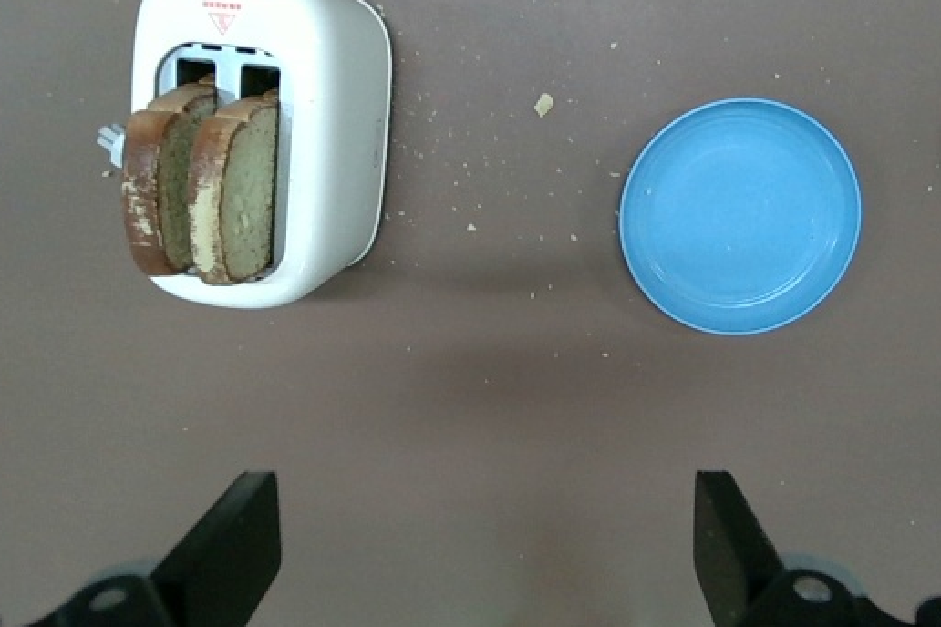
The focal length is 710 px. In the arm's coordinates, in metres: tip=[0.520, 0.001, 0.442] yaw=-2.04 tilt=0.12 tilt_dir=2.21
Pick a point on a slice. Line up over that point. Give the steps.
Slice: at (159, 133)
Going straight down, the gripper lands at: (550, 187)
Gap right in the picture ≈ -0.204 m
Gap up in the picture ≈ 0.067 m
Picture right, in the arm's axes = (cos(yaw), sin(yaw)) = (cos(-2.04), sin(-2.04)) = (-0.452, -0.892)
Picture up, in the arm's axes = (-sin(yaw), cos(yaw)) = (0.892, -0.452)
Move = gap right × picture right + gap up × picture up = -0.204 × (-0.452, -0.892) + 0.067 × (0.892, -0.452) = (0.152, 0.152) m
Target = tip + move = (0.520, 0.001) + (0.152, 0.152) = (0.672, 0.153) m
Length of the move = √(0.152² + 0.152²) = 0.215 m
Lined up before the move (within 0.02 m)? 0.215 ≥ 0.02, so no
